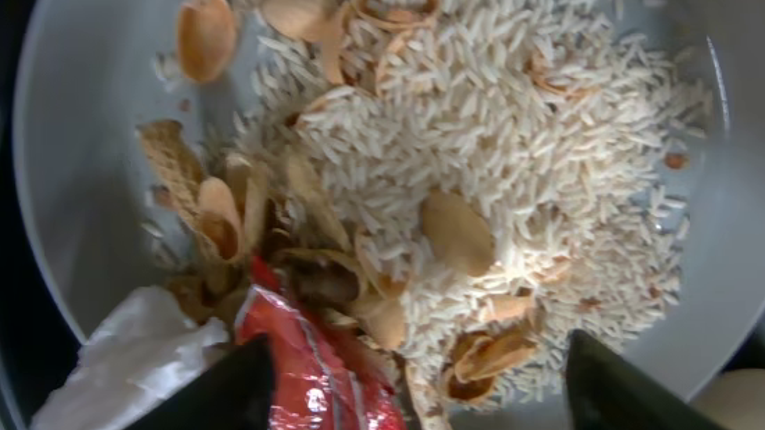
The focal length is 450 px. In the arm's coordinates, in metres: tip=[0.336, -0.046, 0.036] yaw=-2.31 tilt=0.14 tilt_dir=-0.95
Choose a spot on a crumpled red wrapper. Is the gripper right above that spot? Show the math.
Crumpled red wrapper: at (327, 390)
Going straight down, the gripper lands at: (418, 309)
Gap right in the image: about -0.019 m
Gap up in the image: about -0.008 m
Image right, in the arm's axes = (cos(yaw), sin(yaw)) = (cos(-2.31), sin(-2.31)) = (-0.674, -0.739)
Image up, in the arm's axes = (-sin(yaw), cos(yaw)) = (0.739, -0.674)
Move = gap right * image right + gap up * image up = -0.019 * (-0.674, -0.739) + (-0.008) * (0.739, -0.674) = (0.007, 0.019) m
Target = tip + move = (0.336, -0.046) + (0.007, 0.019) = (0.343, -0.027) m
Length of the move = sqrt(0.007^2 + 0.019^2) = 0.02025 m
Lined up (within 0.02 m)? 0.02025 >= 0.02, so no
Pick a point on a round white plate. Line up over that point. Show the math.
Round white plate: at (757, 153)
Going straight down, the gripper lands at: (418, 309)
Gap right in the image: about 0.086 m
Gap up in the image: about 0.036 m
Image right, in the arm's axes = (cos(yaw), sin(yaw)) = (cos(-2.31), sin(-2.31)) = (-0.674, -0.739)
Image up, in the arm's axes = (-sin(yaw), cos(yaw)) = (0.739, -0.674)
Move = gap right * image right + gap up * image up = 0.086 * (-0.674, -0.739) + 0.036 * (0.739, -0.674) = (-0.031, -0.088) m
Target = tip + move = (0.336, -0.046) + (-0.031, -0.088) = (0.305, -0.134) m
Length of the move = sqrt((-0.031)^2 + (-0.088)^2) = 0.093 m
Already lined up (within 0.02 m)? 0.093 >= 0.02, so no
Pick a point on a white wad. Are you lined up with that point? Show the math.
White wad: at (132, 363)
Going straight down, the gripper lands at: (418, 309)
Gap right in the image: about -0.064 m
Gap up in the image: about -0.007 m
Image right, in the arm's axes = (cos(yaw), sin(yaw)) = (cos(-2.31), sin(-2.31)) = (-0.674, -0.739)
Image up, in the arm's axes = (-sin(yaw), cos(yaw)) = (0.739, -0.674)
Move = gap right * image right + gap up * image up = -0.064 * (-0.674, -0.739) + (-0.007) * (0.739, -0.674) = (0.038, 0.052) m
Target = tip + move = (0.336, -0.046) + (0.038, 0.052) = (0.374, 0.006) m
Length of the move = sqrt(0.038^2 + 0.052^2) = 0.064 m
Lined up (within 0.02 m)? 0.064 >= 0.02, so no
